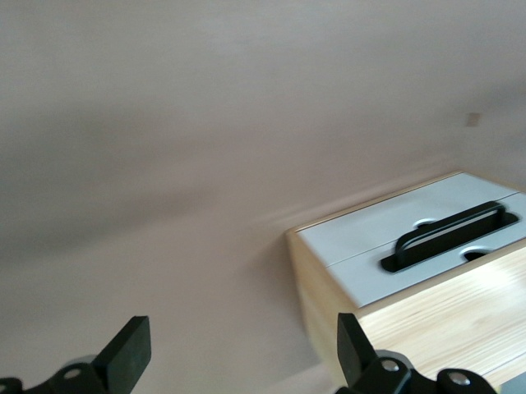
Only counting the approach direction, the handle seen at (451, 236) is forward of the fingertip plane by 22.5 centimeters.
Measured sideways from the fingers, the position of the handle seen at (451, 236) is 23.8 centimeters to the right.
